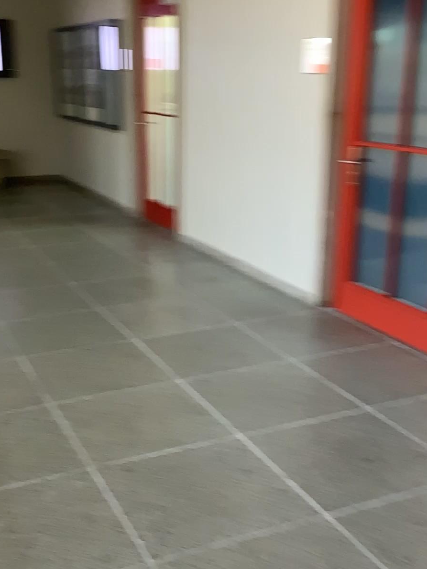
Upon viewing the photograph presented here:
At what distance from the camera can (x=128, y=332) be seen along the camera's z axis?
4585 millimetres

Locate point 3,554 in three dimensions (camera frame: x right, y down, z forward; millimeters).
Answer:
(-702, 905, 2501)

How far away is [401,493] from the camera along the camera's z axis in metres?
2.92

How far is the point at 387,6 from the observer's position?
14.6ft

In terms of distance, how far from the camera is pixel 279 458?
318 centimetres

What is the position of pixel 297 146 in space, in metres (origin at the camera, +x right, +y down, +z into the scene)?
(0.53, -0.88, 4.93)

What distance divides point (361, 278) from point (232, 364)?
131cm

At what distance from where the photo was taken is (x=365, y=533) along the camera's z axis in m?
2.68

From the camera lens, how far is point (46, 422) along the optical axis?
3.45 m

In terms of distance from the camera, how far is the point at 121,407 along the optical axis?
362cm

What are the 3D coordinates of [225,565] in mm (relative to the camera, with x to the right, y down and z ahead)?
(40, 922, 2483)

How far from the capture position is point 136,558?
250 centimetres

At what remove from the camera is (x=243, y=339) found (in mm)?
4495

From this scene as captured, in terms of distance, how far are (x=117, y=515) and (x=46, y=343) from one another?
183 centimetres

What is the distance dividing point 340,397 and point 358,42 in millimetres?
2154
